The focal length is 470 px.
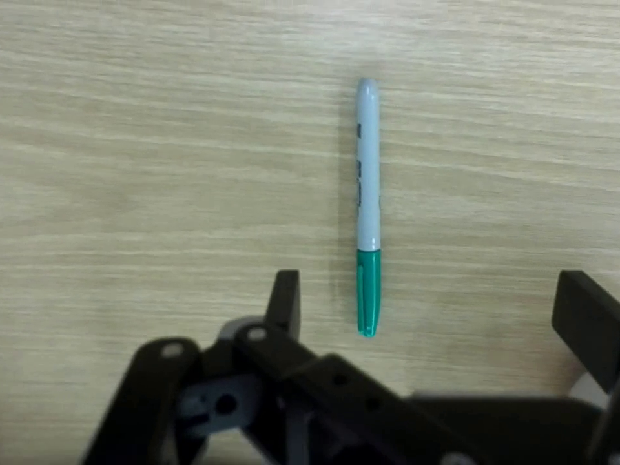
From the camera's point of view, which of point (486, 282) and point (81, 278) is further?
point (81, 278)

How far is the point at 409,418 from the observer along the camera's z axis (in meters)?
0.078

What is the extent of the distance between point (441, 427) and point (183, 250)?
213 millimetres

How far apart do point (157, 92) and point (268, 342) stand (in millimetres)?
176

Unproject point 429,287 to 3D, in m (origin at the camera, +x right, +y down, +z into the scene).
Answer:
(0.066, 0.031, 0.258)

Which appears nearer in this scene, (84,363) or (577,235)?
(577,235)

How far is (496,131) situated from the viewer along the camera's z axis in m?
0.233

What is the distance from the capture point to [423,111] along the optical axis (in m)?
0.234

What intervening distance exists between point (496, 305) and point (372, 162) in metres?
0.107

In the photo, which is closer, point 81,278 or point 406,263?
point 406,263

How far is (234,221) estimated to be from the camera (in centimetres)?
25.9

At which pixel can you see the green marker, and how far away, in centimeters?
[369, 194], 24.1 centimeters

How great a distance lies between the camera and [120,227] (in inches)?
10.50

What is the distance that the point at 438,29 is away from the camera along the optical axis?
0.731 feet

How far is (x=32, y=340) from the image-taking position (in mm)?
293

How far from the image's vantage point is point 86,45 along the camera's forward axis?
0.790 feet

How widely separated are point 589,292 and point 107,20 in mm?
239

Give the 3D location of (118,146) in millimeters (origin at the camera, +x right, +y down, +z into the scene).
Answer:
(-99, -45, 254)
